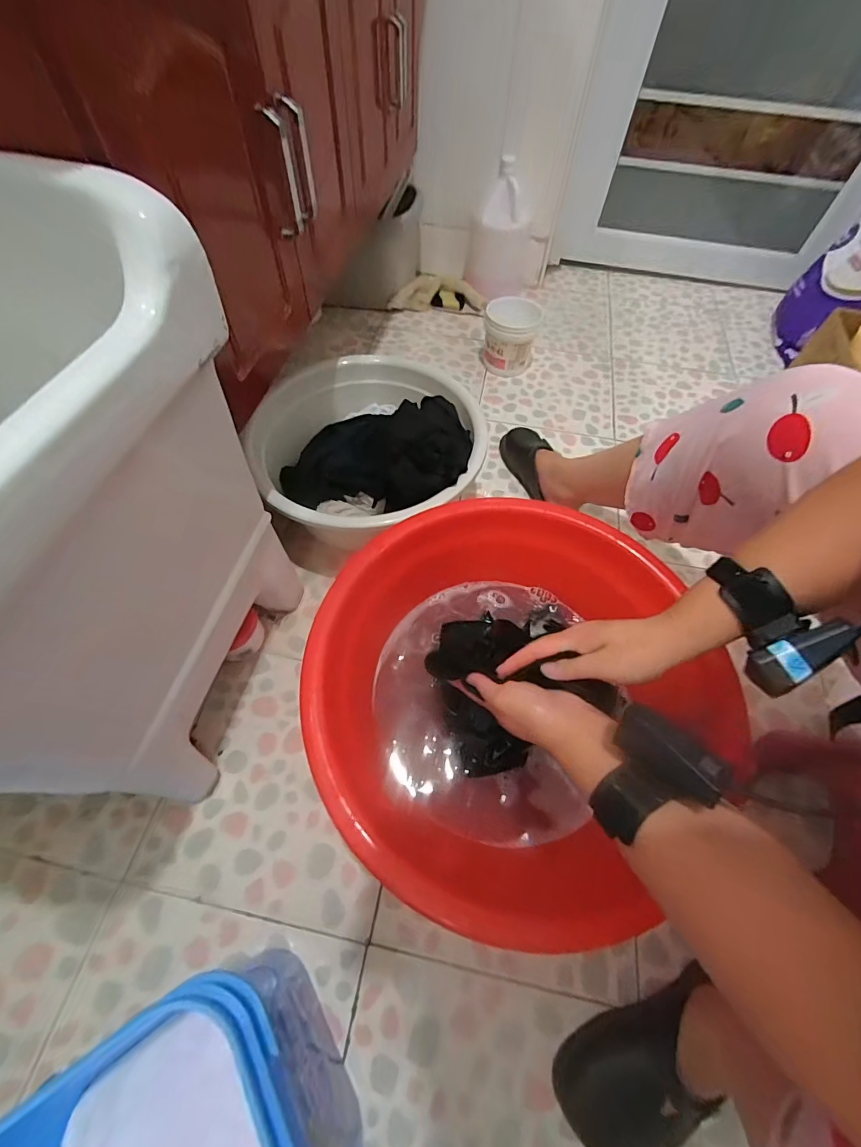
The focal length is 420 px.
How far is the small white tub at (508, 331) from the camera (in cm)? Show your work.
Opposite edges: (510, 296), (510, 376)
Actual size ~ 18.3 cm
Apparent size = 376 - 296 = 80 px
Distance from the camera = focal length * actual size / apparent size = 420 * 18.3 / 80 = 96.1 cm
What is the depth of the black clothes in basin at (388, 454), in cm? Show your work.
Opposite edges: (282, 494), (470, 433)
Actual size ~ 33.6 cm
Apparent size = sqrt((470 - 282)**2 + (494 - 433)**2) = 198 px
Distance from the camera = focal length * actual size / apparent size = 420 * 33.6 / 198 = 71.3 cm
